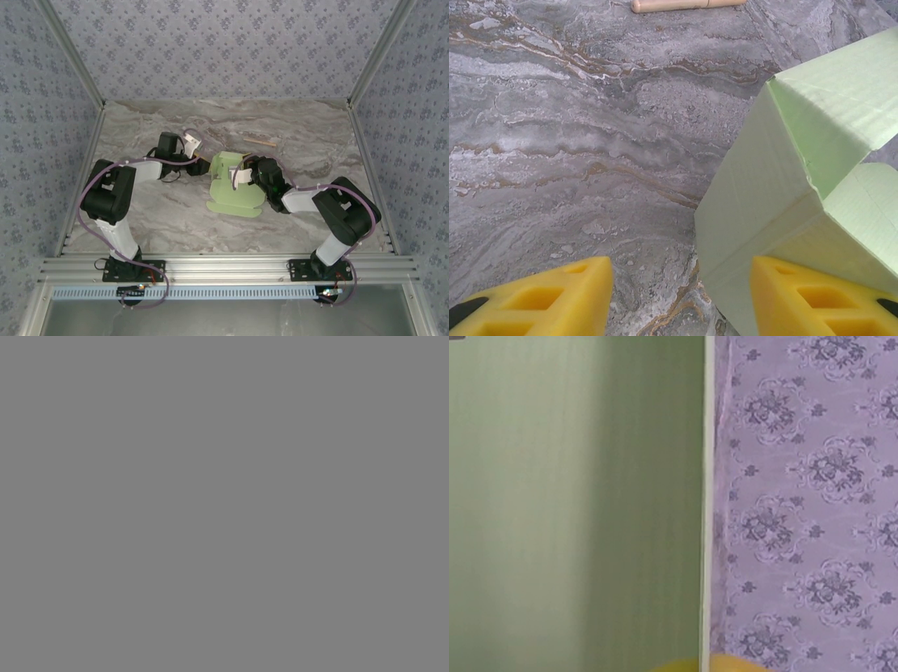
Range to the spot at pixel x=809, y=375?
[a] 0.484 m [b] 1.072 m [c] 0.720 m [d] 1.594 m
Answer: a
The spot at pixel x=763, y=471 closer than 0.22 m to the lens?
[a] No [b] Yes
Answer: a
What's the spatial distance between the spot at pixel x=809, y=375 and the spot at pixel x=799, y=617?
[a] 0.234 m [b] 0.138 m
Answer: a
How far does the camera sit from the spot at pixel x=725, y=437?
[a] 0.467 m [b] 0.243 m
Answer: a
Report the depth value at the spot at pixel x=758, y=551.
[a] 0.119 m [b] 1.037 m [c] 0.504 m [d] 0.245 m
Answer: c
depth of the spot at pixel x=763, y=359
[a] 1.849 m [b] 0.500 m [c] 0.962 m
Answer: b
